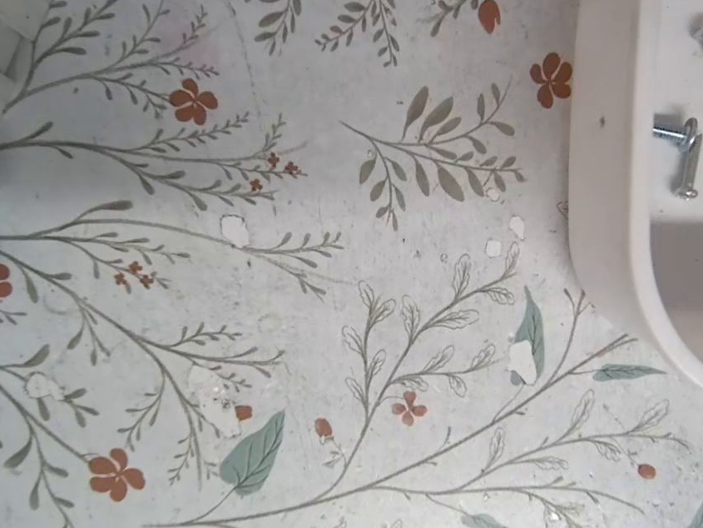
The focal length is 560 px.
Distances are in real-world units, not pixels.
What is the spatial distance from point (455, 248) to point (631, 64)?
3.26 inches

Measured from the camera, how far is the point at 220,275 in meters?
0.20

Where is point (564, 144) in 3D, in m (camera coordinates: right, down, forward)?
(0.079, -0.041, 0.206)

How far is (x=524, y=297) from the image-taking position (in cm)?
20.8

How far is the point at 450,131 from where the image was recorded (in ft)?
0.67

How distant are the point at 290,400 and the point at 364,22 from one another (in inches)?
5.02

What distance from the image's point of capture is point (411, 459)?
0.21m

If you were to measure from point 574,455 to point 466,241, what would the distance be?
90 millimetres

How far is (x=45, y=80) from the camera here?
0.644ft

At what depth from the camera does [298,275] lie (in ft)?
0.67

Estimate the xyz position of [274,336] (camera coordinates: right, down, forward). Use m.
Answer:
(-0.027, 0.025, 0.204)

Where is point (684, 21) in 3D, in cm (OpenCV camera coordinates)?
(12.1, -8.2, 20.2)

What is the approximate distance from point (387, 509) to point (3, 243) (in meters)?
0.16

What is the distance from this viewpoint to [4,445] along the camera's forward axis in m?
0.20

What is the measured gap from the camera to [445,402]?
20.8 centimetres

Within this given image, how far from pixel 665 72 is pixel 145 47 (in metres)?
0.18

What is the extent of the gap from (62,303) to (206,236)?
0.05m

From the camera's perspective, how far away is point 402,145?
20.4cm
